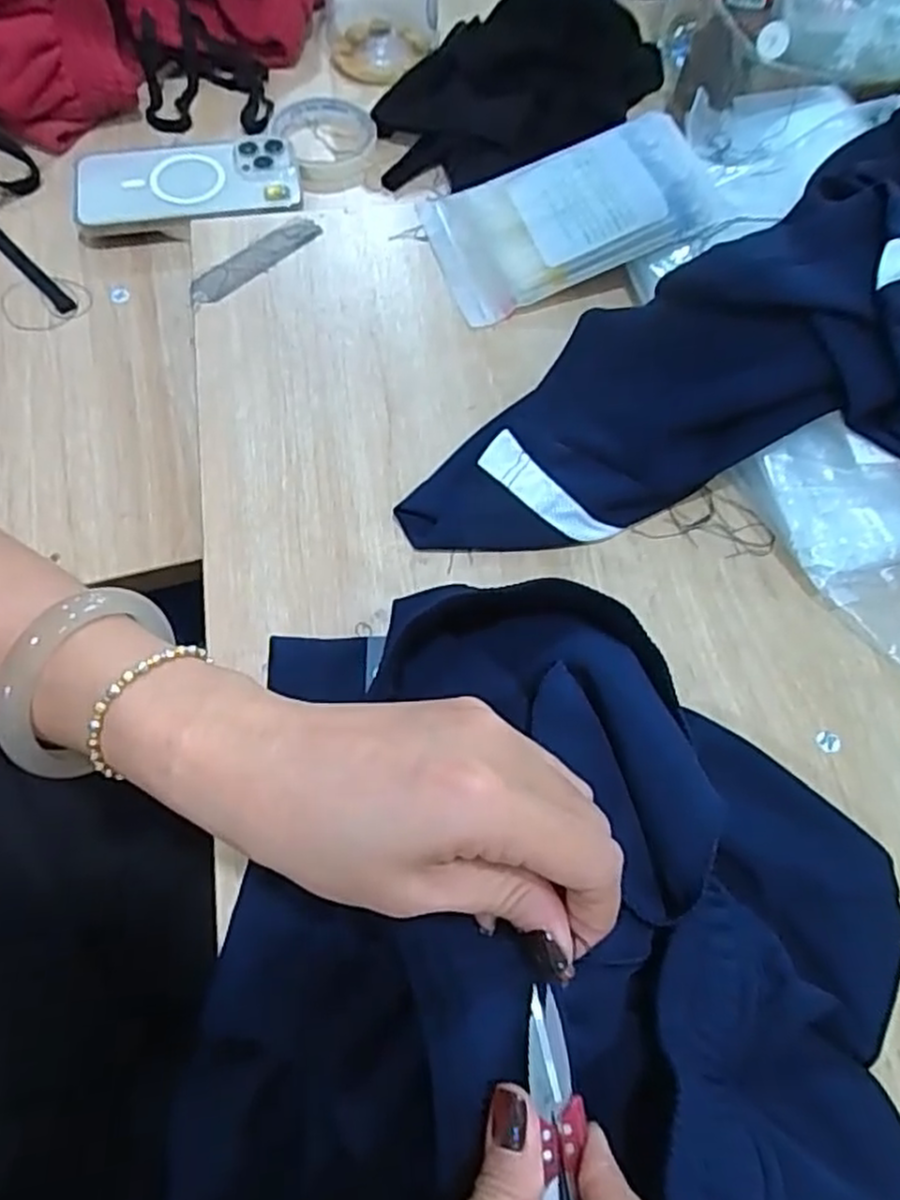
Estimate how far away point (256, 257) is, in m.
0.478
